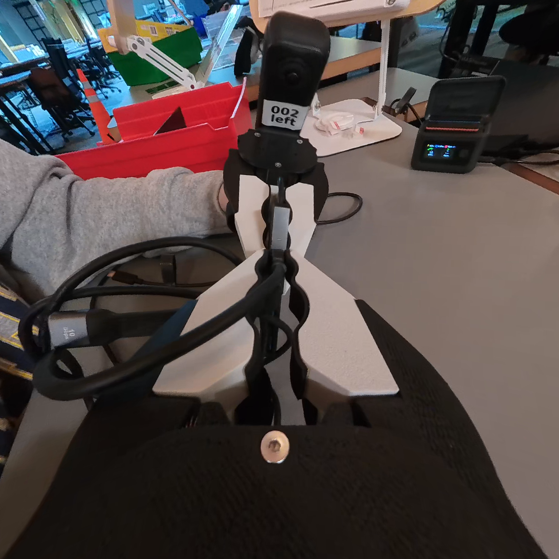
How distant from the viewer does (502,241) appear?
24.8cm

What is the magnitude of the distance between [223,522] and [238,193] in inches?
7.62

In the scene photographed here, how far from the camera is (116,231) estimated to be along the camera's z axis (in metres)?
0.293

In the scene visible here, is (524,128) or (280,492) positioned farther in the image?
(524,128)

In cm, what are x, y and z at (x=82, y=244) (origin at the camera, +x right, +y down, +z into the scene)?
(-23.8, -4.2, 29.4)

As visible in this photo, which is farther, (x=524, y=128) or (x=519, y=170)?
(x=524, y=128)

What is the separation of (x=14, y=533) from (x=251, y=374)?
24.5cm

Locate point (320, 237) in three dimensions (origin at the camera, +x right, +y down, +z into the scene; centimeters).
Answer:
(4.9, -5.1, 29.8)

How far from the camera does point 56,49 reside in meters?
3.023

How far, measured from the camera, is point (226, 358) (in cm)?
7.3

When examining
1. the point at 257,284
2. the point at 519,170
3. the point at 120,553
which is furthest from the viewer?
the point at 519,170

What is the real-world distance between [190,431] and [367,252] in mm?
253

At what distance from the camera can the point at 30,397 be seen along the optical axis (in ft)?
0.820

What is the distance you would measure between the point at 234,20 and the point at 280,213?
2.244 feet

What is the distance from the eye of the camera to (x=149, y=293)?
149 millimetres

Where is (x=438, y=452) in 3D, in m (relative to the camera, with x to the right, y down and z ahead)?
(0.034, 0.037, 0.053)

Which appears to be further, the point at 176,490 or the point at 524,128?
the point at 524,128

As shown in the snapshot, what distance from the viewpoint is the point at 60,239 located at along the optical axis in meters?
0.284

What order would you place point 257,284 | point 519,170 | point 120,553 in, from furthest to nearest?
point 519,170, point 257,284, point 120,553

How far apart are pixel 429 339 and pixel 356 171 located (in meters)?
0.274

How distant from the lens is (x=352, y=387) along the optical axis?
66 millimetres

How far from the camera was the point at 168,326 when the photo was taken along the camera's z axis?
0.084m

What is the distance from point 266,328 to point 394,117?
1.787 ft
